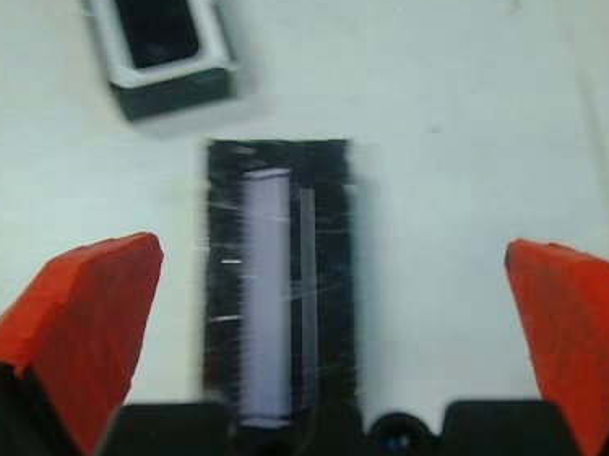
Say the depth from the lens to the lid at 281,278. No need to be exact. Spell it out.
Seventeen centimetres

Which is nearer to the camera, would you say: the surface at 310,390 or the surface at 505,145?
The surface at 310,390

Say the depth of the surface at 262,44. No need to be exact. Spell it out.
Twenty-three centimetres

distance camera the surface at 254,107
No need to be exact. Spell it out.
Twenty-two centimetres

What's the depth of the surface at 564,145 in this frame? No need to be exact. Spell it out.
Twenty-two centimetres

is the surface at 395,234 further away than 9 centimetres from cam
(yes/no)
Yes

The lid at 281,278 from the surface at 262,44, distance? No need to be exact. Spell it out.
Twelve centimetres

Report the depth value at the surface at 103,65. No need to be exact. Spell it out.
Twenty-one centimetres

